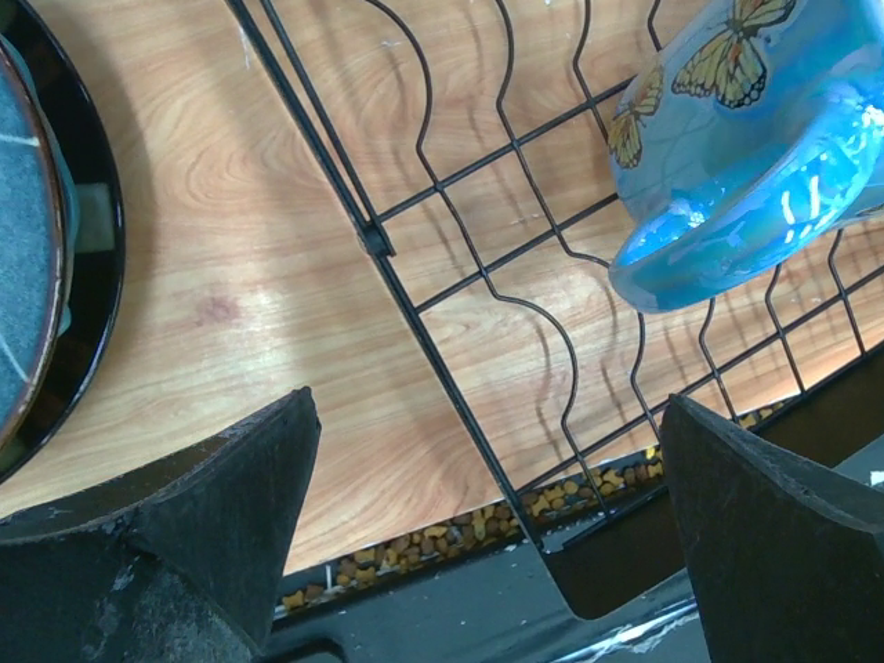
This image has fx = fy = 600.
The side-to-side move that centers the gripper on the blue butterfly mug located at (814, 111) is 7.3 centimetres to the right.
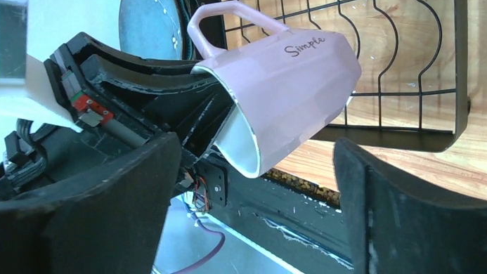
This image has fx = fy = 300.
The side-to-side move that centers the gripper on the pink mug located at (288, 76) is 1.9 centimetres to the right.
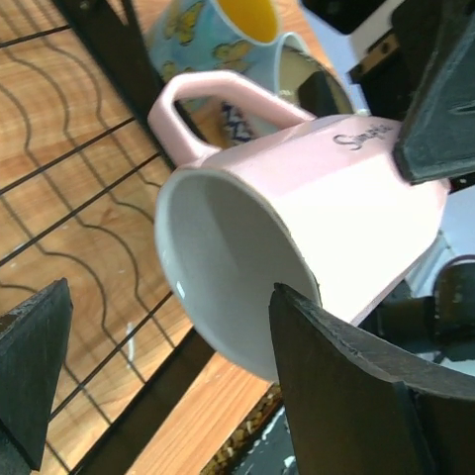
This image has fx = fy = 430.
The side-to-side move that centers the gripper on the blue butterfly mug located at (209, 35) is 2.7 centimetres to the right.
